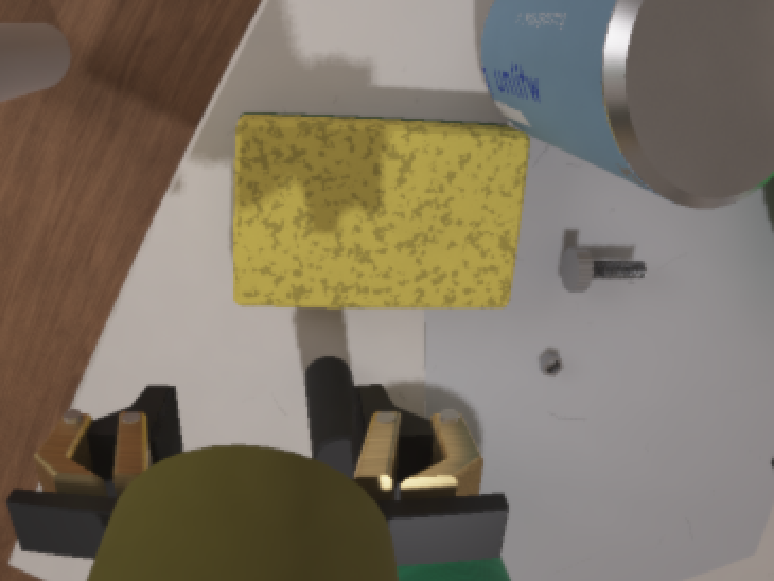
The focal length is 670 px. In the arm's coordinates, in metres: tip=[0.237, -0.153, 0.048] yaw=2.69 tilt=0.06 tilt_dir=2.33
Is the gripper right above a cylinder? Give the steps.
Cylinder: pixel (329, 412)
Spot straight below the gripper: (266, 305)
Gap right in the picture ≈ 0.022 m
Gap up in the picture ≈ -0.036 m
Picture right, in the arm's axes = (cos(yaw), sin(yaw)) = (cos(2.69), sin(2.69)) = (-0.900, 0.436)
Picture up, in the arm's axes = (-sin(yaw), cos(yaw)) = (-0.436, -0.900)
Move = gap right · picture right + gap up · picture up = 0.022 · (-0.900, 0.436) + (-0.036) · (-0.436, -0.900) = (-0.004, 0.042) m
Target = tip + move = (0.237, -0.153) + (-0.004, 0.042) = (0.233, -0.111) m
Distance to move = √((-0.004)² + 0.042²) = 0.042 m
Lined up (within 0.02 m)? 0.042 ≥ 0.02, so no
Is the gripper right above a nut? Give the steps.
Nut: pixel (548, 359)
Spot straight below the gripper: (266, 305)
Gap right in the picture ≈ 0.125 m
Gap up in the picture ≈ -0.043 m
Picture right, in the arm's axes = (cos(yaw), sin(yaw)) = (cos(2.69), sin(2.69)) = (-0.900, 0.436)
Picture up, in the arm's axes = (-sin(yaw), cos(yaw)) = (-0.436, -0.900)
Move = gap right · picture right + gap up · picture up = 0.125 · (-0.900, 0.436) + (-0.043) · (-0.436, -0.900) = (-0.094, 0.093) m
Target = tip + move = (0.237, -0.153) + (-0.094, 0.093) = (0.143, -0.060) m
Distance to move = √((-0.094)² + 0.093²) = 0.132 m
Lined up (within 0.02 m)? 0.132 ≥ 0.02, so no
